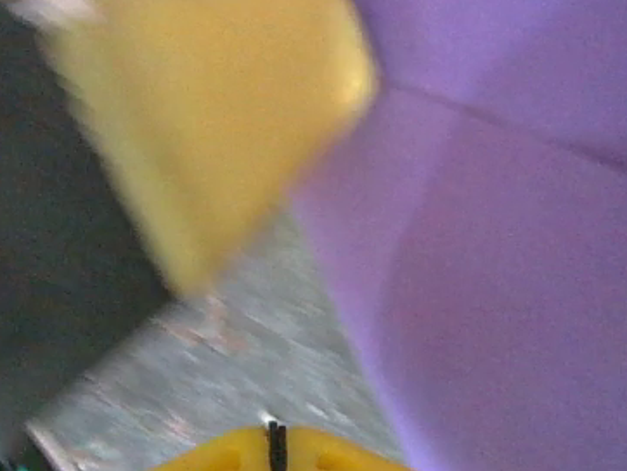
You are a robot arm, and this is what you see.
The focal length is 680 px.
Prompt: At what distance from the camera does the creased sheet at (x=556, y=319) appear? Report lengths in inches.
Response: 3.3 inches

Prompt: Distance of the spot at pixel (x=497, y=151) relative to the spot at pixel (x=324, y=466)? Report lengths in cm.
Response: 4.3 centimeters

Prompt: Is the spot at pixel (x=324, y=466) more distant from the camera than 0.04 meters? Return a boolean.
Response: true

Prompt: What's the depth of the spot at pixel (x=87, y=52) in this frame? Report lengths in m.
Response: 0.064 meters

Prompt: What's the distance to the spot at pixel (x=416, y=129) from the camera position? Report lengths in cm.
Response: 9.0 centimeters

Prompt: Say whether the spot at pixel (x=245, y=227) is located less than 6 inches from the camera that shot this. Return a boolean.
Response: true

